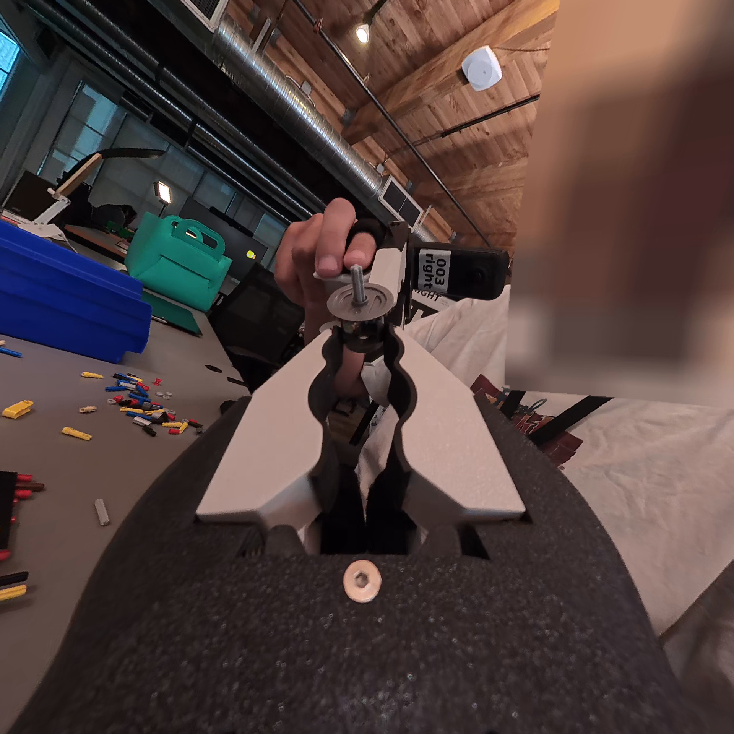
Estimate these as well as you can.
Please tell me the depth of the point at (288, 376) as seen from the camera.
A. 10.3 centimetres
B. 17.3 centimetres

A. 10.3 centimetres

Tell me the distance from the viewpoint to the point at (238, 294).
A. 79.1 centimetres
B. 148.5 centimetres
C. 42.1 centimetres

B. 148.5 centimetres

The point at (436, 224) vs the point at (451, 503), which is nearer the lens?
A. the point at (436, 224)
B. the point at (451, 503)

B. the point at (451, 503)

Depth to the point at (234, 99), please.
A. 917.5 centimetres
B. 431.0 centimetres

B. 431.0 centimetres

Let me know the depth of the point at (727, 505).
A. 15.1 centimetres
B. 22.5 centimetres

B. 22.5 centimetres

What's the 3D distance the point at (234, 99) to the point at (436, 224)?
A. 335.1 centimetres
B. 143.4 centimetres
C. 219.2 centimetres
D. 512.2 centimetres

A. 335.1 centimetres

